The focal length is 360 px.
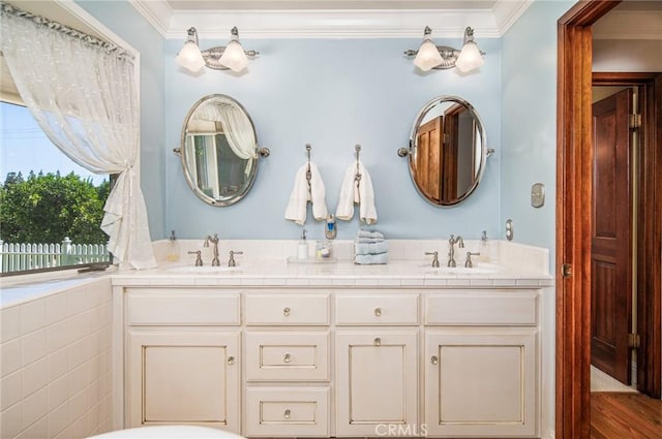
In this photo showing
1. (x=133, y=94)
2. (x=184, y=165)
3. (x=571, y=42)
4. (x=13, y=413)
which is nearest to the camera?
(x=13, y=413)

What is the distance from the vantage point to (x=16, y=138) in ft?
4.90

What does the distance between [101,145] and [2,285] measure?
71 cm

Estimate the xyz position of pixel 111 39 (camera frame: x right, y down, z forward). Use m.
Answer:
(-1.09, -0.89, 1.78)

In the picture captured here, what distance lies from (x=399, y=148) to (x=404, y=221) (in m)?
0.47

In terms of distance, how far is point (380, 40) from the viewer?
2295 mm

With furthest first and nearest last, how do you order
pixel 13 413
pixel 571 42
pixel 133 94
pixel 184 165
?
pixel 184 165
pixel 133 94
pixel 571 42
pixel 13 413

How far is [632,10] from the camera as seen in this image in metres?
2.19

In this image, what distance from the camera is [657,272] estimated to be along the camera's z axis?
2.27 metres

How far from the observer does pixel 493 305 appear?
1.74 m

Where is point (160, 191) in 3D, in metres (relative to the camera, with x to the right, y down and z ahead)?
(-1.07, -0.18, 2.26)

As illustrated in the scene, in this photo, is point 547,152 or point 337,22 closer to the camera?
point 547,152

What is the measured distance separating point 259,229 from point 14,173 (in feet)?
3.99

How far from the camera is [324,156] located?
91.1 inches

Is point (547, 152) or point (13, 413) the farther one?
point (547, 152)

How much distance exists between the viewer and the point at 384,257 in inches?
83.0

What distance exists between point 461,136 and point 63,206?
221cm

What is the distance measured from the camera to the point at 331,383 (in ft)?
5.75

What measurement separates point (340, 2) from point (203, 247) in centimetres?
172

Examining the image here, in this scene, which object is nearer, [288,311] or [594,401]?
[288,311]

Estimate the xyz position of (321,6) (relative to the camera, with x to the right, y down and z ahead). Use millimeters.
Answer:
(-60, -1294, 2182)

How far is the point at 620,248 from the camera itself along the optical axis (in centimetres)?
242

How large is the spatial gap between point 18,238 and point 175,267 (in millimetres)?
737
